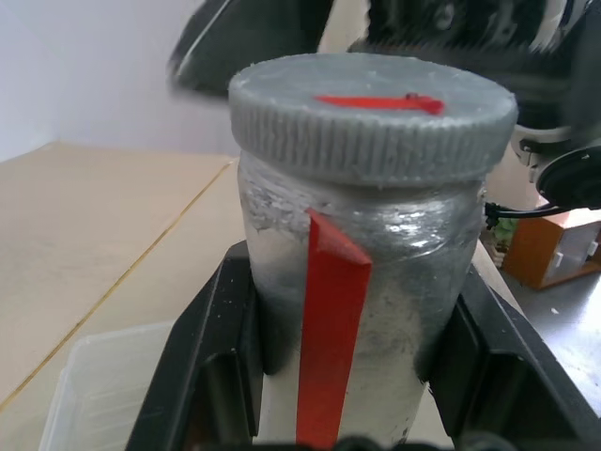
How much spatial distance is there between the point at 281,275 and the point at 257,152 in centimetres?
2.1

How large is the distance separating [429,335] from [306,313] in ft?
0.078

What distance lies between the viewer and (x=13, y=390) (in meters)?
0.256

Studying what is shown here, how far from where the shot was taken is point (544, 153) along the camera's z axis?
244mm

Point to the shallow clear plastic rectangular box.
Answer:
(104, 384)

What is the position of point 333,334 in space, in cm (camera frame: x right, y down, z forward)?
(0.5, 1.8, 6.1)

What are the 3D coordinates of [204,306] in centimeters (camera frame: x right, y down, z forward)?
(-1.8, 1.4, 6.7)

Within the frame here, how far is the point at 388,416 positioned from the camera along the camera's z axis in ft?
0.250

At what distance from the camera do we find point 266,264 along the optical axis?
0.208 ft

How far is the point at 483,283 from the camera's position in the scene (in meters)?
0.072

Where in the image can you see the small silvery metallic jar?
(362, 292)

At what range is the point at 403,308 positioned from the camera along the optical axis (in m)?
0.060

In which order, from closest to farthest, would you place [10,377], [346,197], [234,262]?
1. [346,197]
2. [234,262]
3. [10,377]

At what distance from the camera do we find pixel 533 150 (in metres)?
0.245

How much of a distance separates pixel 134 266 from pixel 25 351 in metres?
0.130

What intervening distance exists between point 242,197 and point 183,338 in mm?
26

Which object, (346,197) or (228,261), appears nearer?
(346,197)

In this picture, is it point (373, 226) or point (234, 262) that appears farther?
point (234, 262)

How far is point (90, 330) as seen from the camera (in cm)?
31.2
